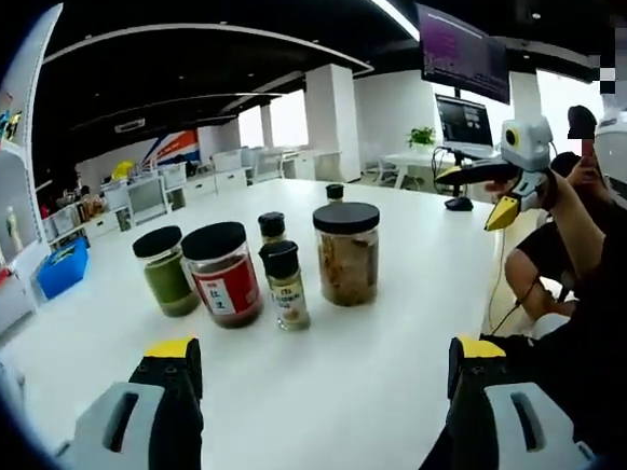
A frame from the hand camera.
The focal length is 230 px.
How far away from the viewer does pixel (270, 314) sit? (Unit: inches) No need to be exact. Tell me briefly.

Looking through the camera, pixel (270, 314) is about 12 inches away.

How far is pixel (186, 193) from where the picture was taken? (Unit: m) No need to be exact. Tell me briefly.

The z-distance from the camera to pixel (186, 193) is 2.12 metres.

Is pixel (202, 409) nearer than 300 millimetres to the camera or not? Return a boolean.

true

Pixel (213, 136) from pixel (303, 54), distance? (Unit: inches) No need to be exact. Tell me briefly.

Taking depth into account, pixel (213, 136) and pixel (303, 54) are 158 inches apart.

